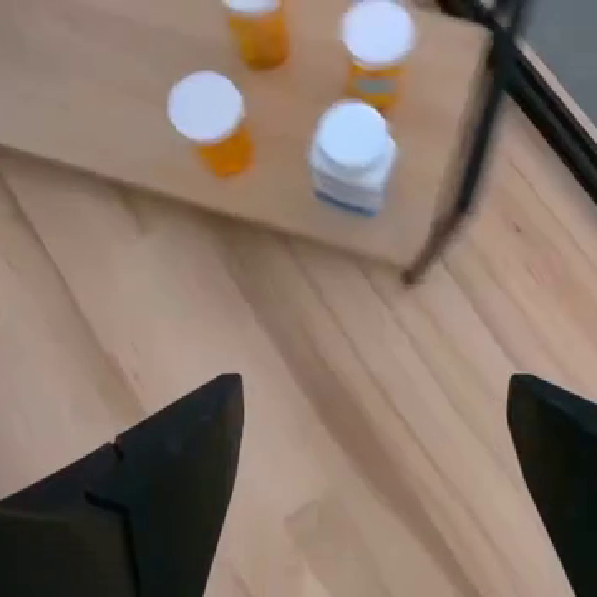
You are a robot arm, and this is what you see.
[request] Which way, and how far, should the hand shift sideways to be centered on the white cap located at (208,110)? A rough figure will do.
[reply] 0.09 metres to the left
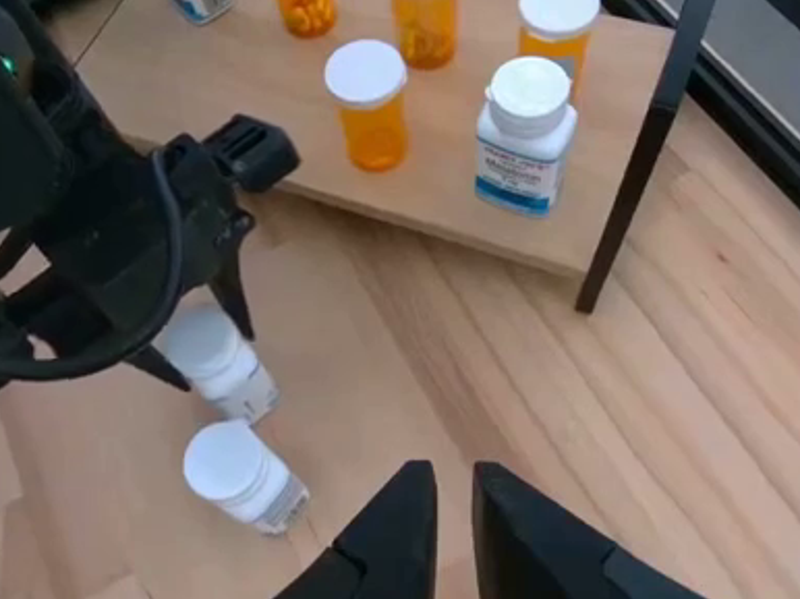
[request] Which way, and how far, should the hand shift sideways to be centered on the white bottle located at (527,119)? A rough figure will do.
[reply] 0.06 metres to the right
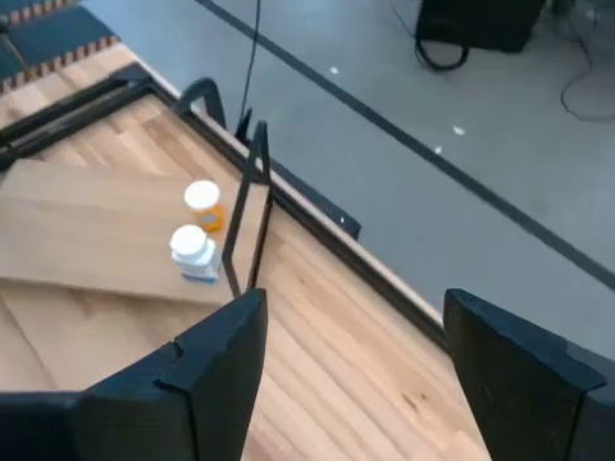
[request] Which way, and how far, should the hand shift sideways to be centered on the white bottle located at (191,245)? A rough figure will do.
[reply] 0.16 metres to the left
